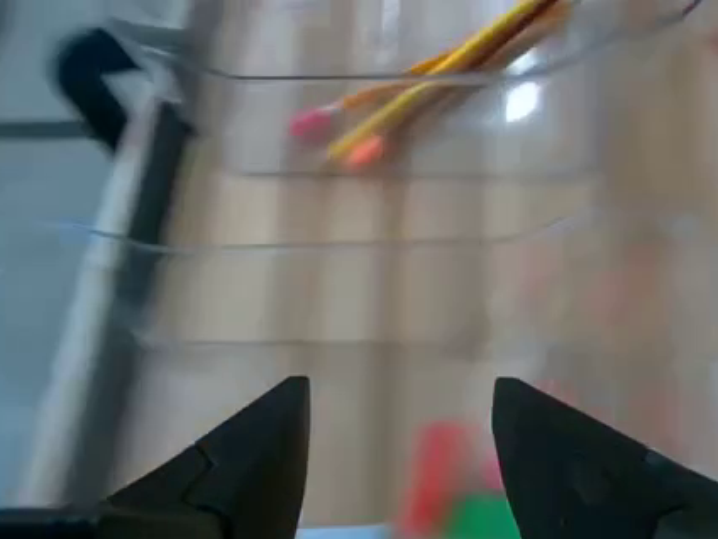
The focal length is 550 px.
Would the gripper's fingertips need to travel more than 8 cm in a straight line to reach the red eraser near (442, 443)? True or false?
Answer:
true
Horizontal centring check: should the green eraser near (480, 519) move left or right, with the camera held still?
Answer:
left
